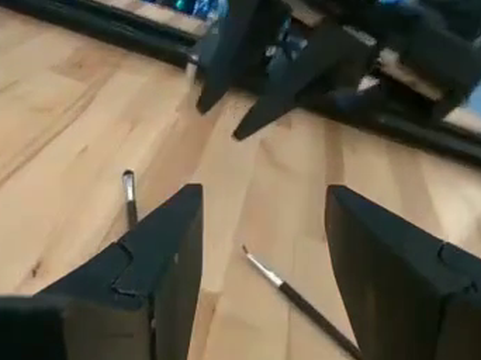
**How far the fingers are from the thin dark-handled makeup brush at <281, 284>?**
Roughly 20.0 cm.

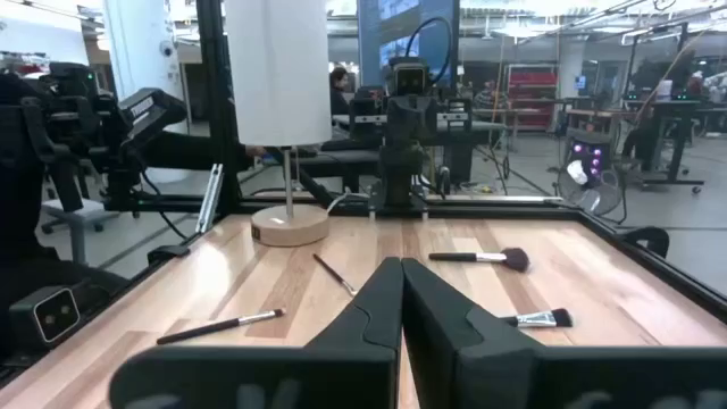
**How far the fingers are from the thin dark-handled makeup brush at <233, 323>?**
Roughly 36.0 cm.

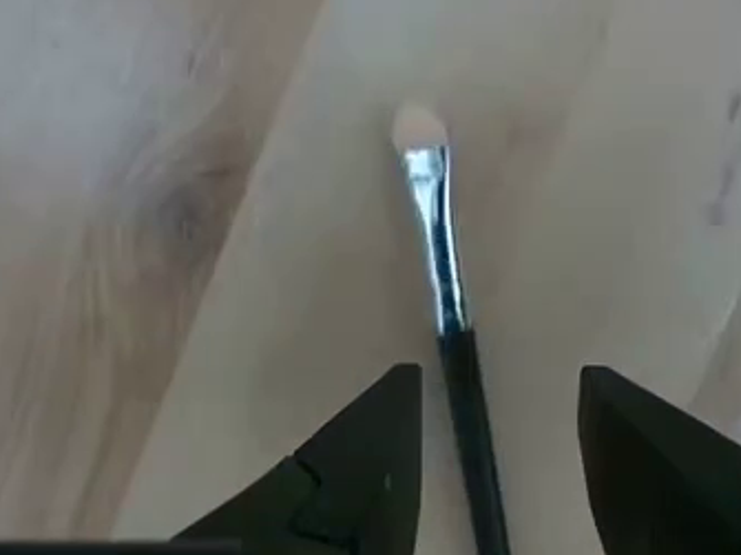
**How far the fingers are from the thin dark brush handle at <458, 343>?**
Roughly 1.6 cm.

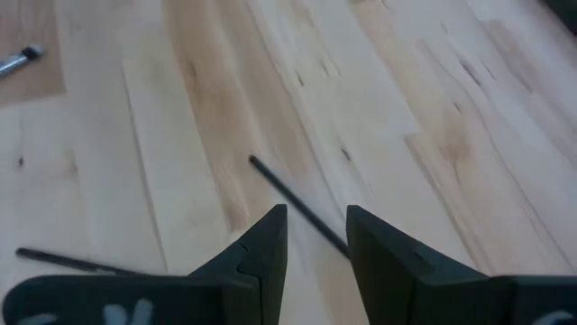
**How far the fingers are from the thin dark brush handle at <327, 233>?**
Roughly 10.2 cm.

